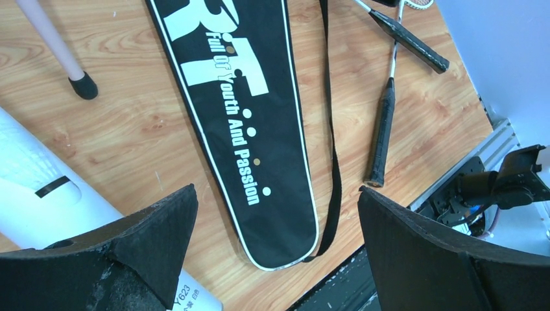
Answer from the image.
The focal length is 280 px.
Which direction, right or left from the camera's perspective, does the bag strap seen at (333,215) travel if someone pushes it directly away from the white shuttlecock seen at (29,170)? right
If the picture were reflected across its vertical centre line, is the white shuttlecock seen at (29,170) then to the left or right of the bag strap seen at (333,215)? right
